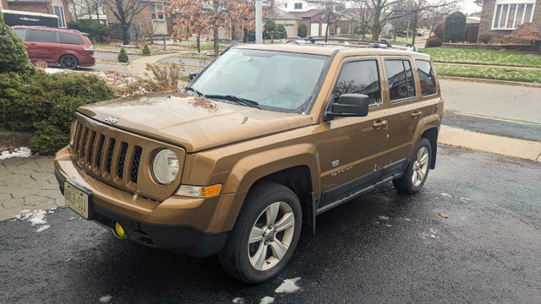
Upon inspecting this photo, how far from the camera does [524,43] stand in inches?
1171

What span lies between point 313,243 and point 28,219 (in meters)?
2.87

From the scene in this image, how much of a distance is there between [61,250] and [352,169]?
2733mm

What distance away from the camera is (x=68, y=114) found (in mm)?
5809

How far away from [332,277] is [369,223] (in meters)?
1.29

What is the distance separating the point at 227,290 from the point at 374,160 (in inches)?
78.9

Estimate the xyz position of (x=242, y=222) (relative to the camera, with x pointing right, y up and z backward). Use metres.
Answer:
(-0.20, -0.50, -2.88)

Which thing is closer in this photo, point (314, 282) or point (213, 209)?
point (213, 209)

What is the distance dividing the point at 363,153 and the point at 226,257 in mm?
1762

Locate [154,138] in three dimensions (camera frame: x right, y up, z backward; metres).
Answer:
(-0.78, 0.09, -2.73)

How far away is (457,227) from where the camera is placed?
4527mm

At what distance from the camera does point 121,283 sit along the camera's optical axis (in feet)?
10.3

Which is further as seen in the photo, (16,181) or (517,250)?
(16,181)

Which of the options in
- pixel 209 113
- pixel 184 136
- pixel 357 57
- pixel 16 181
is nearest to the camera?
pixel 184 136

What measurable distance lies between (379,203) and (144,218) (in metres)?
3.38

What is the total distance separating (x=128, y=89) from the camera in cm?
915

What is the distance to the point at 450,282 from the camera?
341 centimetres

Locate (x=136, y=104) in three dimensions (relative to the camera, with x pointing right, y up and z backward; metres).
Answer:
(-1.13, 0.40, -3.42)

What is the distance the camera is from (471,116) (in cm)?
1148

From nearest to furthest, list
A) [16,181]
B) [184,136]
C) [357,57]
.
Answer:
[184,136]
[357,57]
[16,181]

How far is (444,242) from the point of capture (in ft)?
13.6

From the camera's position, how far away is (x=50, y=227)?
3.97 metres
